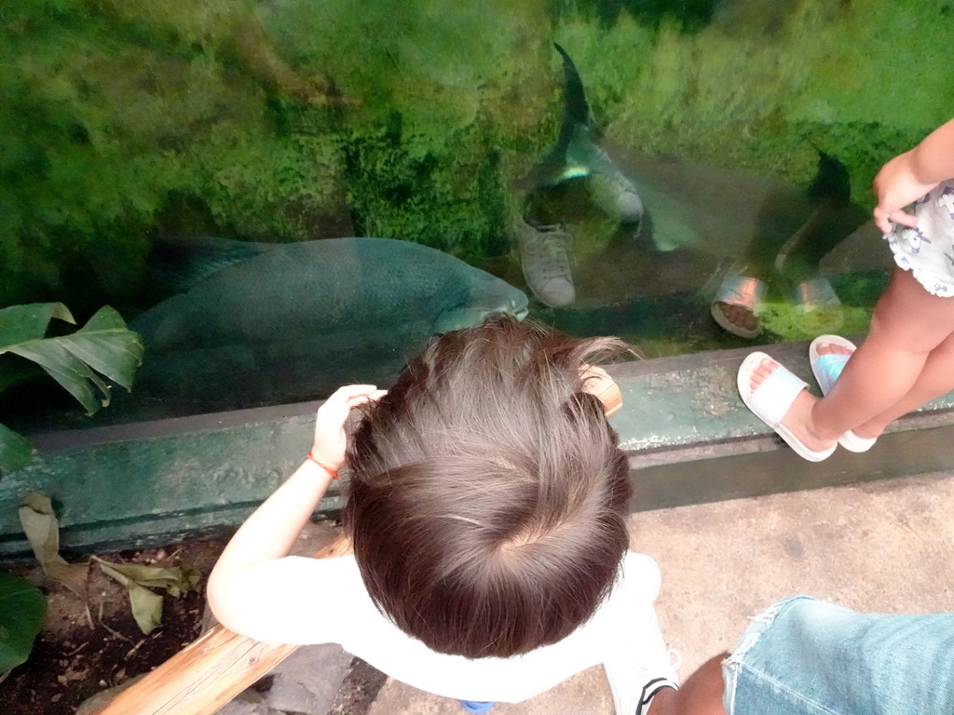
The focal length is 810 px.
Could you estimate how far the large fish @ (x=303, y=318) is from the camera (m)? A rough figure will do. I'd say 1.63m.
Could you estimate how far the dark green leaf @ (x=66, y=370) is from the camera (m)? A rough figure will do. I'd say 1.00m.
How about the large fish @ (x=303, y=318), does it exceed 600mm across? no
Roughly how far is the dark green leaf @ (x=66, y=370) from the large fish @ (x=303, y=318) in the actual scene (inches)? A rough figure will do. Around 26in.
